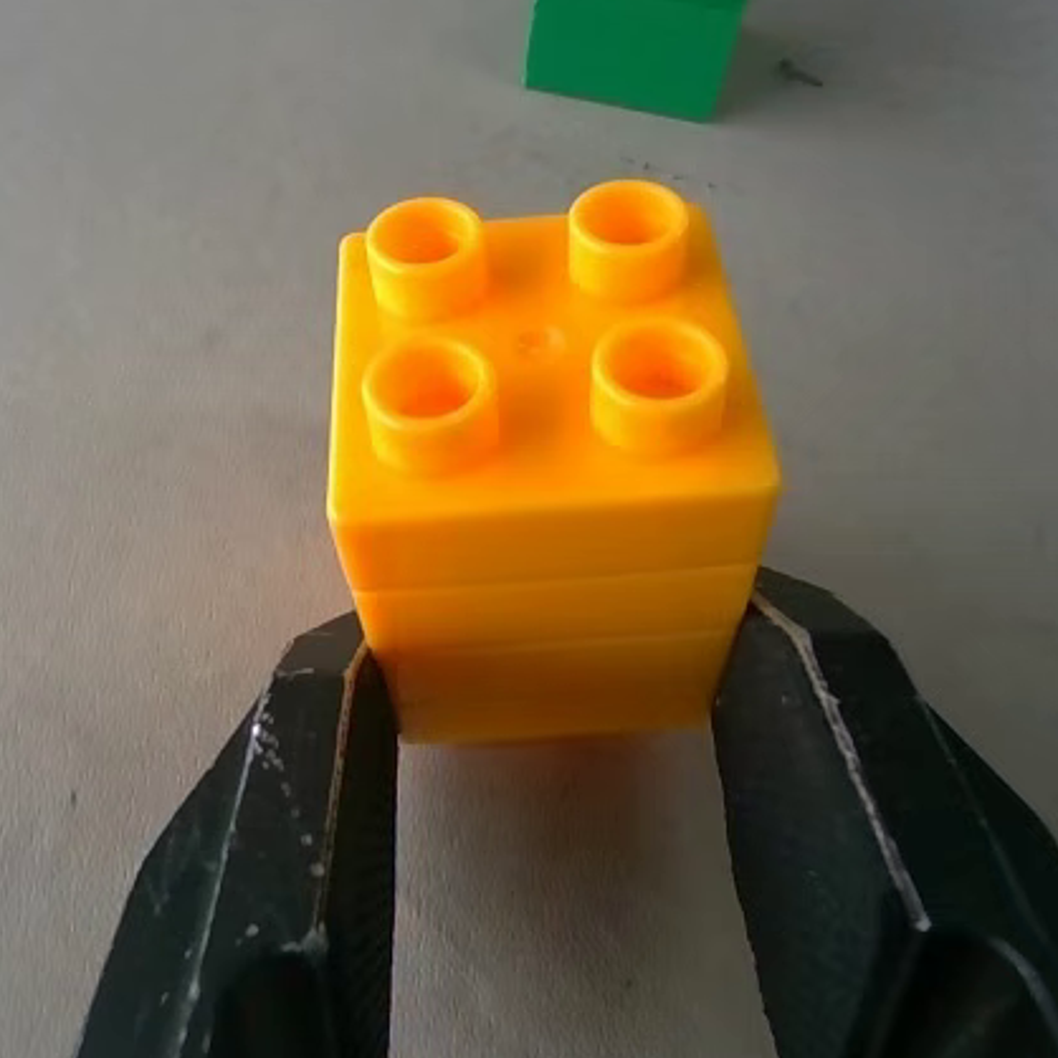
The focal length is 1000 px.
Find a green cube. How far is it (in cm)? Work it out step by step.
Position in the image: (613, 46)
Endpoints: (529, 33), (727, 61)
Size in the image = sqrt((727 - 529)^2 + (61 - 33)^2) = 200 px
Actual size: about 3.1 cm
Distance = focal length * actual size / size in the image = 1000 * 3.1 / 200 = 15.5 cm
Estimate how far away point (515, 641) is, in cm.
8.6
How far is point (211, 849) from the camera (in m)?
0.066
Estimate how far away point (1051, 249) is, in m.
0.149
